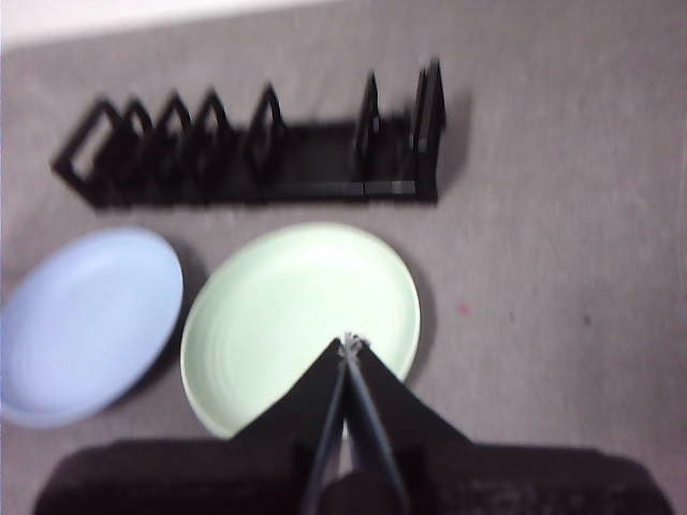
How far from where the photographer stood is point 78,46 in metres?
0.833

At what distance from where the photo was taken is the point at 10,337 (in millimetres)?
466

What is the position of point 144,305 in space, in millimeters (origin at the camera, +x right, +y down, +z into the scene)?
(-200, 48, 468)

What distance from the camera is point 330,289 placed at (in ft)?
1.414

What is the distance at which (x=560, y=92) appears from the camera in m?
0.493

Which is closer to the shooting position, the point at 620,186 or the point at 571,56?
the point at 620,186

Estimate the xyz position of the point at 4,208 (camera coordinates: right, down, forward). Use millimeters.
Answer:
(-442, -60, 617)

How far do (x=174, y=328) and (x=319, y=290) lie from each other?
14.1cm

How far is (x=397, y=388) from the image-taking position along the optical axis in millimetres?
99

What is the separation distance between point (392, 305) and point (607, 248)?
0.176 m

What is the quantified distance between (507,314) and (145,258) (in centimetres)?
35.0

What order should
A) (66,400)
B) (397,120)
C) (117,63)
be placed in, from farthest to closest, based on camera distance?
(117,63)
(397,120)
(66,400)

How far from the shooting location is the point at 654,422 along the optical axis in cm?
31.2

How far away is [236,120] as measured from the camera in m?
0.604

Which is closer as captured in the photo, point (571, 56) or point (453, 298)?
point (453, 298)

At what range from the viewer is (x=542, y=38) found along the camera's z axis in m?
0.548

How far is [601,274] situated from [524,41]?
313 mm

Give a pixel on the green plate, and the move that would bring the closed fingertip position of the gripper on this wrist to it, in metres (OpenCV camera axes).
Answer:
(302,315), offset (-0.045, 0.023, 0.299)
